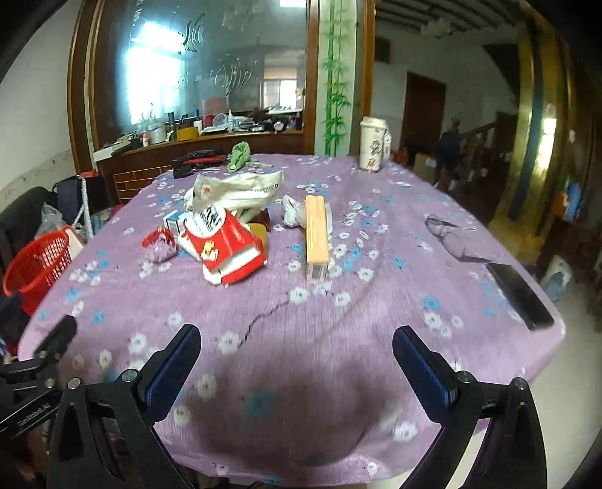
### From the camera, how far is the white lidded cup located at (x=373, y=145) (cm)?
Estimated at 64.8cm.

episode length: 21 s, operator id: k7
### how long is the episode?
21 seconds

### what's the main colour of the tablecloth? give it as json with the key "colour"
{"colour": "purple"}

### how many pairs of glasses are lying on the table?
just one pair

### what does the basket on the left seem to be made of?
it seems to be made of plastic.

